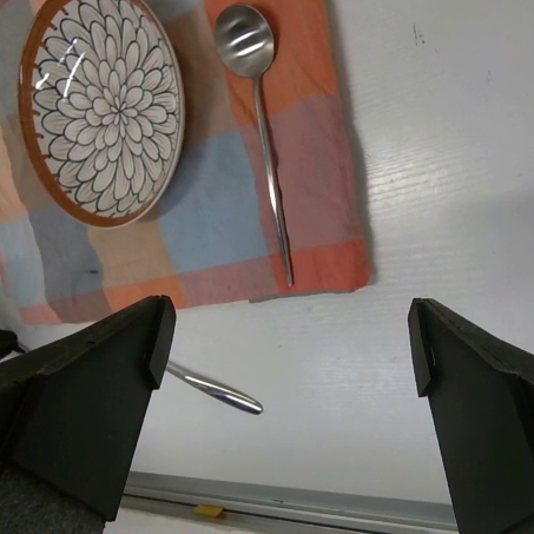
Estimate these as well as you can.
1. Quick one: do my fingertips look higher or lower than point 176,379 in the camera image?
Higher
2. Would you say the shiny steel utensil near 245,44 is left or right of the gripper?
Left
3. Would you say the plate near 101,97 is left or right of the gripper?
Left
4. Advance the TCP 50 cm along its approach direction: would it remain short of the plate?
Nope
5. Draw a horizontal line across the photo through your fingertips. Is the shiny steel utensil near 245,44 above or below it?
Above
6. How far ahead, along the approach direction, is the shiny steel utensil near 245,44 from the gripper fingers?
Roughly 24.7 cm
